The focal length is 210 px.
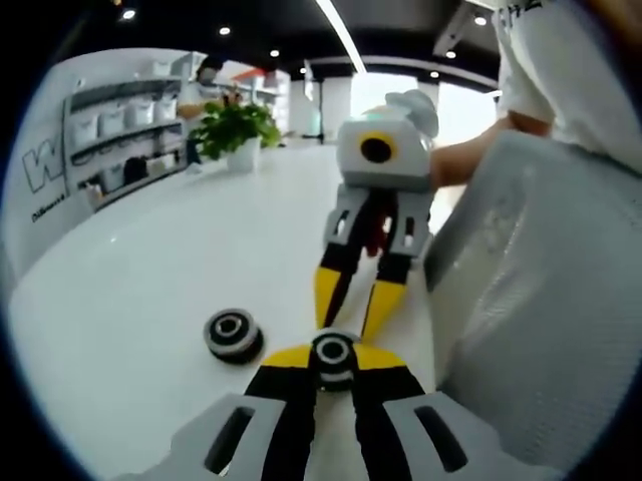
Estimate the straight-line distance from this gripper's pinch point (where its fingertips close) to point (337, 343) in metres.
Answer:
0.01

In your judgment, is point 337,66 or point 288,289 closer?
point 288,289

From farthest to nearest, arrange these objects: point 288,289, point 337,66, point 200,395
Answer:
point 337,66 → point 288,289 → point 200,395

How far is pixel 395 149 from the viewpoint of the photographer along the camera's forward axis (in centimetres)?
13.5

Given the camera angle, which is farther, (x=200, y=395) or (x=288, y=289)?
(x=288, y=289)

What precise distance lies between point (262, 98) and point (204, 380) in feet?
14.40

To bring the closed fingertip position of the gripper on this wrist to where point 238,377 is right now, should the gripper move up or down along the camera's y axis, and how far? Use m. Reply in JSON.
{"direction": "down", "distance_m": 0.032}

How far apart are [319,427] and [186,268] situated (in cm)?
23.1

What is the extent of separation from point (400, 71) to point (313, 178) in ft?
17.15

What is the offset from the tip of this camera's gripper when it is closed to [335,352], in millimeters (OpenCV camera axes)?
(1, 8, 8)

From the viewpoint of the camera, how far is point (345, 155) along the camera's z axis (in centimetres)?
15.2

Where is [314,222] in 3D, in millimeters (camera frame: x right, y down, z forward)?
(-22, -37, 331)

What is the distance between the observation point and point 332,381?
0.350 ft

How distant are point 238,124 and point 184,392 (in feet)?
2.61

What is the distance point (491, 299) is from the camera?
5.52 inches

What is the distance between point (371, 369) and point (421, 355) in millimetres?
77

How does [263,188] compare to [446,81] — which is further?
[446,81]

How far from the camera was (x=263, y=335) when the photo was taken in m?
0.15

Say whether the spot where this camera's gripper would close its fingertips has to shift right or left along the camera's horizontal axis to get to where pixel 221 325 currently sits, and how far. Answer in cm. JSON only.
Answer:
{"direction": "left", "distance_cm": 8.1}

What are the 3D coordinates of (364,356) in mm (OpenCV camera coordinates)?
(18, 56, 97)

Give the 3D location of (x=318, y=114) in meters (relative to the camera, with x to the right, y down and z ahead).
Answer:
(-0.104, -1.365, 1.910)

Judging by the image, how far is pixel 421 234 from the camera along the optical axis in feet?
0.49

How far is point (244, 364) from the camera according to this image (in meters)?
0.13

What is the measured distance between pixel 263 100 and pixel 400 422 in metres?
4.45

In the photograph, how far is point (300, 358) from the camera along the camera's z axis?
91 millimetres

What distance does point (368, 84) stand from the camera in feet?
12.97

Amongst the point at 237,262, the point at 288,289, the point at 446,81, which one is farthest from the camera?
the point at 446,81
